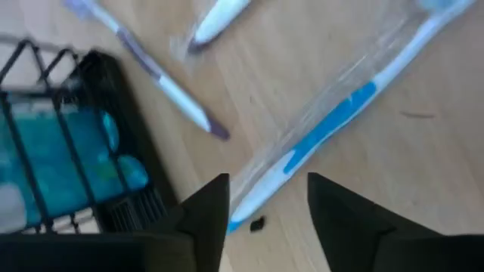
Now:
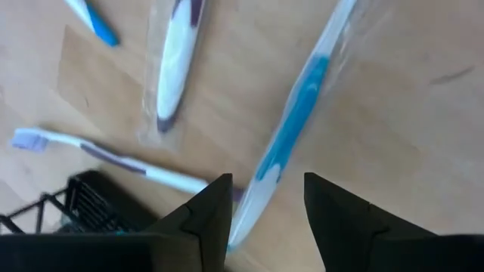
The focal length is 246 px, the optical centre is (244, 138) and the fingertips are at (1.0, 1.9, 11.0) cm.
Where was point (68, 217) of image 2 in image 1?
[78, 80]
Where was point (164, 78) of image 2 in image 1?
[217, 9]
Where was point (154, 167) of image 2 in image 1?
[169, 77]
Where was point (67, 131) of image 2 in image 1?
[112, 12]
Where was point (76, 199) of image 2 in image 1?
[87, 70]
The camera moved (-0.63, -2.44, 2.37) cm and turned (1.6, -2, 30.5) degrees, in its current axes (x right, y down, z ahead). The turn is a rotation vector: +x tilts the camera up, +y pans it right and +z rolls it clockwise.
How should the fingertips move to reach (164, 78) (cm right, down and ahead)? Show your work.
Same point in image 1: (217, 9)
Lens distortion: small
Corrected for the turn = (217, 9) rotated by (-1.6, 2, -30.5) degrees = (167, 47)
Disparity in y = 47 − 78 = -31 px
Pixels from centre = 47 − 138 = -91 px
Depth = (focal length × move down − pixels from centre × move ahead) / disparity = (246 × (-2.44) − (-91) × 2.37) / (-31) = (-600.24 − (-215.67)) / (-31) = -384.57 / (-31) = 12.4 cm
Right of the camera = (x − centre x) × depth / focal length = (164 − 244) × 12.4 / 246 = -4.0 cm
Down from the camera = (y − centre y) × depth / focal length = (78 − 138) × 12.4 / 246 = -3.0 cm
Offset = (right, down, depth) − fingertips = (-4.0, -3.0, 12.4) − (1.0, 1.9, 11.0) = (-5.0, -4.9, 1.4) cm
Between the fingers? no
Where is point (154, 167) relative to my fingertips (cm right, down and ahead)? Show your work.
Same point in image 1: (169, 77)
Lens distortion: small
Corrected for the turn = (169, 77) rotated by (-1.6, 2, -30.5) degrees = (160, 128)
Disparity in y = 128 − 167 = -39 px
Pixels from centre = 128 − 138 = -10 px
Depth = (focal length × move down − pixels from centre × move ahead) / disparity = (246 × (-2.44) − (-10) × 2.37) / (-39) = (-600.24 − (-23.7)) / (-39) = -576.54 / (-39) = 14.8 cm
Right of the camera = (x − centre x) × depth / focal length = (154 − 244) × 14.8 / 246 = -5.4 cm
Down from the camera = (y − centre y) × depth / focal length = (167 − 138) × 14.8 / 246 = 1.7 cm
Offset = (right, down, depth) − fingertips = (-5.4, 1.7, 14.8) − (1.0, 1.9, 11.0) = (-6.4, -0.2, 3.8) cm
Between the fingers? no
